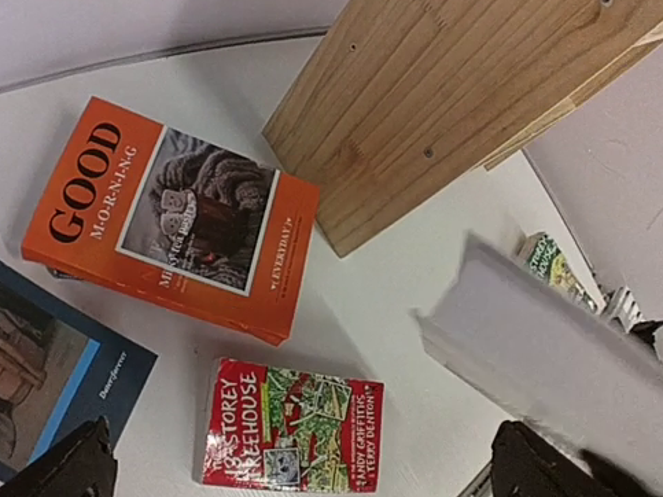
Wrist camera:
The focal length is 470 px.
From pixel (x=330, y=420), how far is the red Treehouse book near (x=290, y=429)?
approx. 4.7 cm

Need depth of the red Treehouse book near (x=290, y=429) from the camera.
approx. 45.9 cm

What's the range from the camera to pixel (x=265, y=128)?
approx. 59.9 cm

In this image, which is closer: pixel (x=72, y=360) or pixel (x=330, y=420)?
pixel (x=72, y=360)

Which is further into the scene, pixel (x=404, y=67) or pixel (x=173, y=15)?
pixel (x=173, y=15)

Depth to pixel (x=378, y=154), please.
approx. 47.4 cm

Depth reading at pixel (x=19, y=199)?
approx. 41.7 cm

